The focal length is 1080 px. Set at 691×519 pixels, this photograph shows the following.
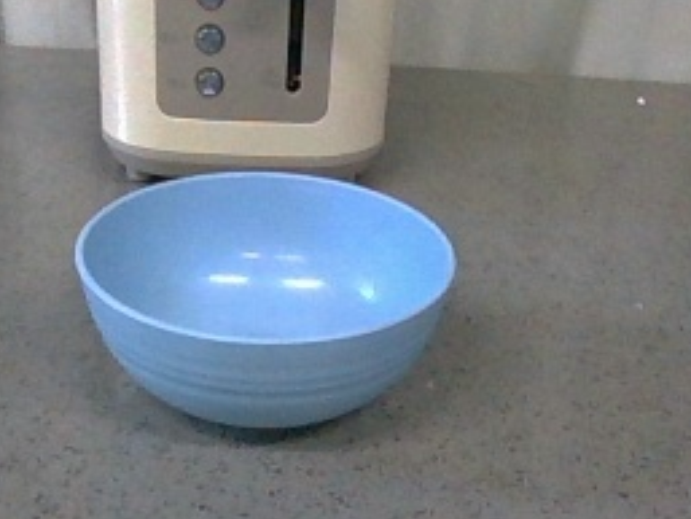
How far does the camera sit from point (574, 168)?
0.649 m

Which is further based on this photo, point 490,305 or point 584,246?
point 584,246

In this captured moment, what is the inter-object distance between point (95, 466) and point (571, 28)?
57.9cm

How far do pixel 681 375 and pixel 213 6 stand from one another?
0.899 ft

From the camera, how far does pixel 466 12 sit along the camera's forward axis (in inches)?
31.36

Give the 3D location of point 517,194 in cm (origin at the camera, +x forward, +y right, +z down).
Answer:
(60.3, 9.3, -3.4)

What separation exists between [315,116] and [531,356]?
183 millimetres

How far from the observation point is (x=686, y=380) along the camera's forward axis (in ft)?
1.428

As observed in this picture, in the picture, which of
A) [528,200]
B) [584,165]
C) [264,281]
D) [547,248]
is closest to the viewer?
[264,281]

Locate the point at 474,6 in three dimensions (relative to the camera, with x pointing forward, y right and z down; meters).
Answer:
(0.799, 0.091, -0.178)

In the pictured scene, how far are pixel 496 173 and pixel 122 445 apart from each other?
328 millimetres

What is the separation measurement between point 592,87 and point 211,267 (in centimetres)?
43.2

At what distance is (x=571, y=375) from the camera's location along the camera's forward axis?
0.434m

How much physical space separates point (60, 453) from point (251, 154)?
0.240m

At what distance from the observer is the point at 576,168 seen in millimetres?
649

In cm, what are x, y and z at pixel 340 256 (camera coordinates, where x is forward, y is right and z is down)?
(45.7, -0.3, 0.0)

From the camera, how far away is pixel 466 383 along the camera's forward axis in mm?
424

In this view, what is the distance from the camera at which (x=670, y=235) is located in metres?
0.566

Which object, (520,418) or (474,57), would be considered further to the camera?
(474,57)

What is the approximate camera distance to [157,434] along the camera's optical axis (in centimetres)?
37.7

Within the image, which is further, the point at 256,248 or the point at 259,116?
the point at 259,116

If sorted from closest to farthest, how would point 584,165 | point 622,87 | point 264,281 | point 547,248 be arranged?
point 264,281 → point 547,248 → point 584,165 → point 622,87

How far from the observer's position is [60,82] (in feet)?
2.412
